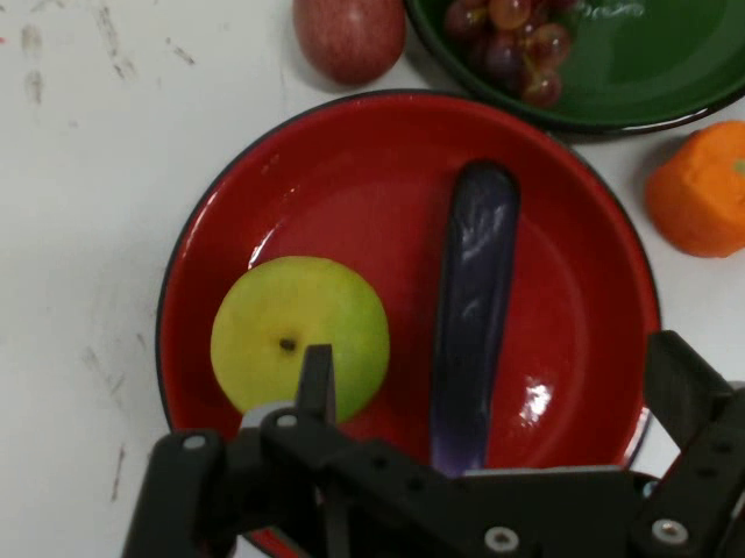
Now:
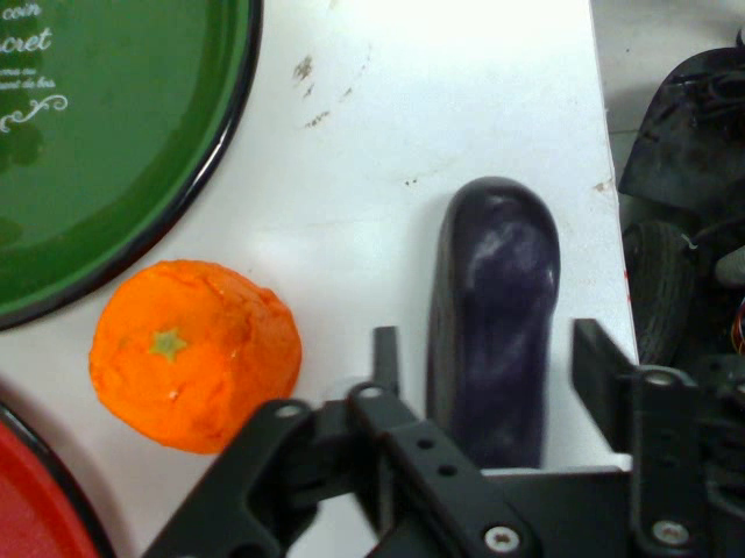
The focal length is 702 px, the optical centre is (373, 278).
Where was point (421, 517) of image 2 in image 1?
on the gripper
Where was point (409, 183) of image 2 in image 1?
out of view
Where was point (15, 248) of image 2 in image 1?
[586, 93]
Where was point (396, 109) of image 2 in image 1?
out of view
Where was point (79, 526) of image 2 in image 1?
[633, 266]
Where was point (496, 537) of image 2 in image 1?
on the gripper
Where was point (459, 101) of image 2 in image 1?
out of view
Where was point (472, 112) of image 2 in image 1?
out of view
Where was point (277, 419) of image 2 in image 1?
on the gripper
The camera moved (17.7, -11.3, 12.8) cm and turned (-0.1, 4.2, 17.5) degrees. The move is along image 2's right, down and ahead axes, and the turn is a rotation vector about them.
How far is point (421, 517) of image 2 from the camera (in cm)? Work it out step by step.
Same point in image 1: it moves with the camera, so can't triangulate
Estimated depth ≈ 10.7 cm
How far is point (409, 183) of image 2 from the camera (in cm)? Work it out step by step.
Same point in image 1: out of view, so can't triangulate
Estimated depth ≈ 25.1 cm
